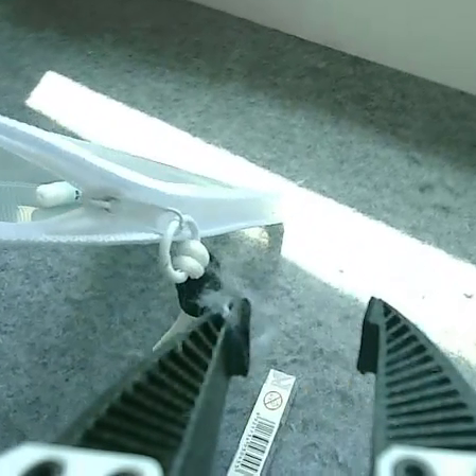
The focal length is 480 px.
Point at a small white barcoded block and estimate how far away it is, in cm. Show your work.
Pixel: (263, 434)
Edges: (249, 421), (277, 432)
Span in the image = √((277 - 249)² + (432 - 421)²) = 30 px
Physical span ≈ 1.6 cm
Distance = focal length · physical span / span in the image = 480 · 1.6 / 30 = 25.6 cm
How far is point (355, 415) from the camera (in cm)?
25.8
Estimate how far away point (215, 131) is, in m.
0.410
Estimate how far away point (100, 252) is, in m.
0.327
